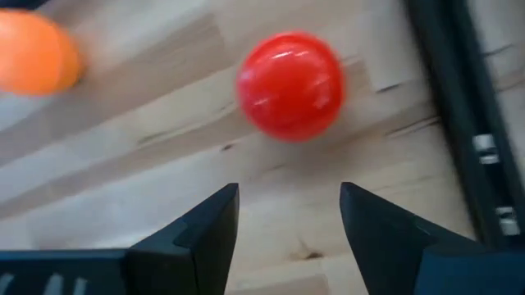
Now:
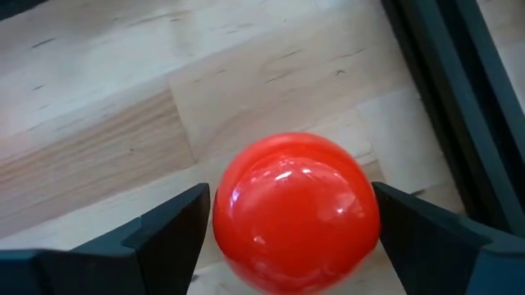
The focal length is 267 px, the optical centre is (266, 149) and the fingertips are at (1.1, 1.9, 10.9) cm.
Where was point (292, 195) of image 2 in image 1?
[282, 69]
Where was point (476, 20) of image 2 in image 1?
out of view
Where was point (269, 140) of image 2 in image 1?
[276, 37]
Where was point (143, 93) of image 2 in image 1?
[193, 15]
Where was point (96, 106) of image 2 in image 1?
[162, 27]
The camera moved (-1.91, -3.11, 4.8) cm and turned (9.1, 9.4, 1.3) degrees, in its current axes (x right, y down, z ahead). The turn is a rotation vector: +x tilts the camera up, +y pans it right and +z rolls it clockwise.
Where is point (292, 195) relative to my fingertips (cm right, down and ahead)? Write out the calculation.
In image 1: (282, 69)
Lens distortion: small
Corrected for the turn = (282, 69) rotated by (-9.1, -9.4, -1.3) degrees = (237, 113)
Shift in y = 113 - 195 = -82 px
Pixels from centre = 113 - 149 = -36 px
Depth = (focal length × move down - pixels from centre × move ahead) / shift = (267 × (-3.11) - (-36) × 4.8) / (-82) = (-830.37 - (-172.8)) / (-82) = -657.57 / (-82) = 8.0 cm
Right of the camera = (x - centre x) × depth / focal length = (292 - 266) × 8.0 / 267 = 0.8 cm
Down from the camera = (y - centre y) × depth / focal length = (195 - 149) × 8.0 / 267 = 1.4 cm
From the fingertips = (right, down, depth) - fingertips = (0.8, 1.4, 8.0) - (1.1, 1.9, 10.9) = (-0.3, -0.5, -2.9) cm
Would the fingertips close on that exact spot? maybe
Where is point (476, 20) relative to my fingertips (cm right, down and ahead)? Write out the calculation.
In image 1: out of view, so can't triangulate
Depth ≈ 9.7 cm
Right of the camera = (x - centre x) × depth / focal length = (476 - 266) × 9.7 / 267 = 7.6 cm
Down from the camera = (y - centre y) × depth / focal length = (20 - 149) × 9.7 / 267 = -4.7 cm
From the fingertips = (right, down, depth) - fingertips = (7.6, -4.7, 9.7) - (1.1, 1.9, 10.9) = (6.5, -6.6, -1.2) cm
Would the fingertips close on that exact spot? no
